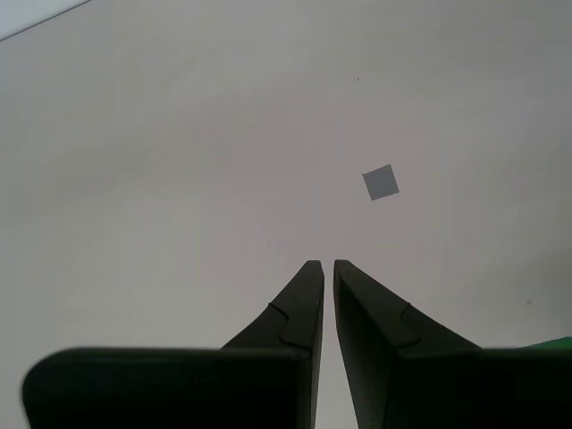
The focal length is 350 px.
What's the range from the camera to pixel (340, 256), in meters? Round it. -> 0.28 m
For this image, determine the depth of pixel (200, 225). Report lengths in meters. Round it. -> 0.31 m
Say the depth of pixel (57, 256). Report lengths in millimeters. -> 336 mm
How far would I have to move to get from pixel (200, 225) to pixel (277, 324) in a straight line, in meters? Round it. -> 0.25 m
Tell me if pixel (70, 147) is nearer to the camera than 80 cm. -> yes
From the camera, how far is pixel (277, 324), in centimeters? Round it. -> 6 cm
